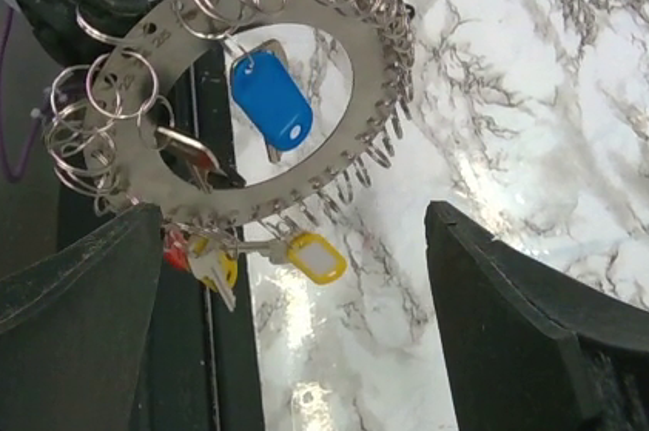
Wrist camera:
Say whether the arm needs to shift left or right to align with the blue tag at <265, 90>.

Left.

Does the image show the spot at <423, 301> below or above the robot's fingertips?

Below.

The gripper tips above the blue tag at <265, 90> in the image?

No.

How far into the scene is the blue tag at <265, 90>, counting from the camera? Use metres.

0.224 meters.

